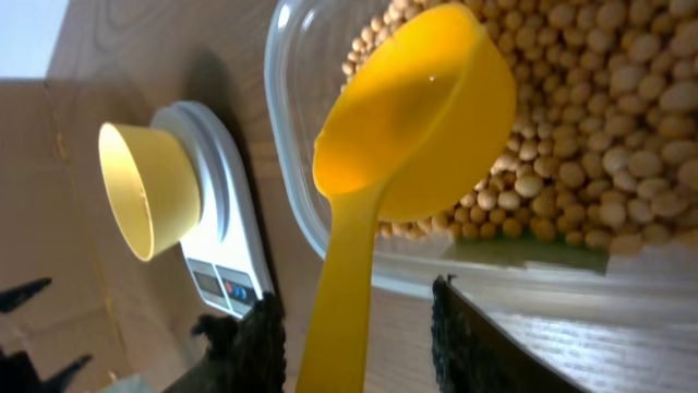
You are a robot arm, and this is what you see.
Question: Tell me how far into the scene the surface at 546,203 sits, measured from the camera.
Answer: The z-distance from the camera to the surface at 546,203 is 107 mm.

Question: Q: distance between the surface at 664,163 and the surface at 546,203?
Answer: The straight-line distance between the surface at 664,163 and the surface at 546,203 is 29 mm.

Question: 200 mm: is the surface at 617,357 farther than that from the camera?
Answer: No.

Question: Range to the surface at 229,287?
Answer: The depth of the surface at 229,287 is 352 mm.

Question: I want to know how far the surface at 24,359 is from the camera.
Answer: The surface at 24,359 is at a depth of 392 mm.

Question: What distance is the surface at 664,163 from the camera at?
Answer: Looking through the camera, the surface at 664,163 is about 84 mm away.

